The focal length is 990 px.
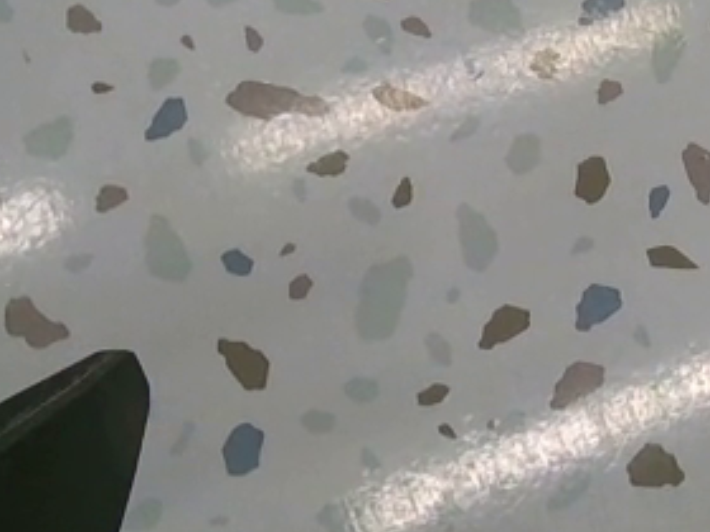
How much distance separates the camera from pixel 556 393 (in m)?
0.32

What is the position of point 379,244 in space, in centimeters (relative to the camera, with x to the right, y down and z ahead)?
(0.8, -0.7, 31.6)

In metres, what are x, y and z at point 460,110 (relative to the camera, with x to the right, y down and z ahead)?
(0.035, -0.051, 0.320)

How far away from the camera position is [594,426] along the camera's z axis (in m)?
0.32

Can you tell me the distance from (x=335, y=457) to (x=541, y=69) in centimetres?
14.2

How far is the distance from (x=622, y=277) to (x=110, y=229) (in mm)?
163

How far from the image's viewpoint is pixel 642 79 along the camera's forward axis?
1.069 feet

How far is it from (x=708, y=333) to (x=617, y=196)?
0.06 m

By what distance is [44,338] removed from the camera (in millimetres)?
307

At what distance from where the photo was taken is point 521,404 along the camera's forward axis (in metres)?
0.32

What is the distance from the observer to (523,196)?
0.32 m

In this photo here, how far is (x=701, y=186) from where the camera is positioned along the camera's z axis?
12.83 inches

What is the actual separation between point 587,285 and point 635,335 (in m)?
0.02

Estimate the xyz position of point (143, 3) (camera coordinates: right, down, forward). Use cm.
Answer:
(-6.5, -8.2, 31.3)

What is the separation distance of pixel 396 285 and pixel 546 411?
0.209 feet

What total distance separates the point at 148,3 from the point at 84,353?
10.9 cm

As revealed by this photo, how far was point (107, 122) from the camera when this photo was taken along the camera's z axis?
0.31 m

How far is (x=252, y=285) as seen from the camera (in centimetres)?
31.2
